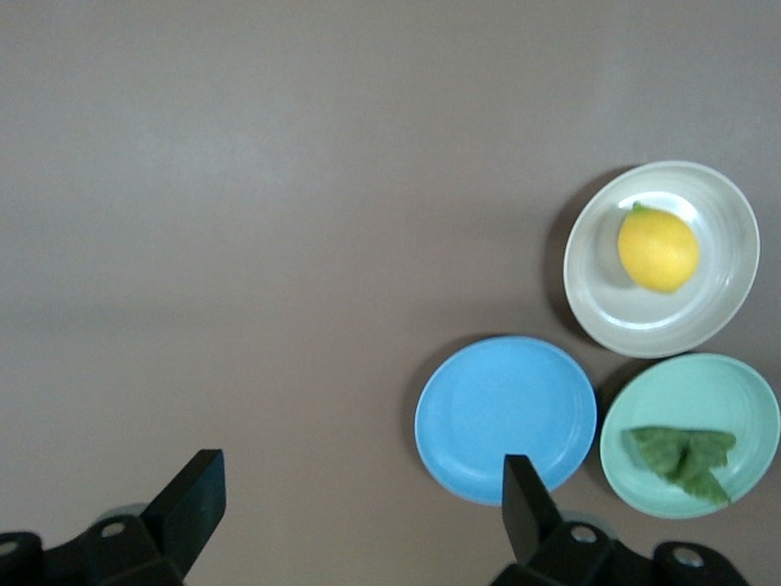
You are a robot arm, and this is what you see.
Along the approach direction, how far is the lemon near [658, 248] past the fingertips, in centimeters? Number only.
27.4
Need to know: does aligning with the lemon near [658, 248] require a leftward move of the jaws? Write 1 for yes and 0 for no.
0
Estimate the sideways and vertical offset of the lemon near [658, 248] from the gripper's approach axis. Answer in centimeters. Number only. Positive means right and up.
25.1, 8.4
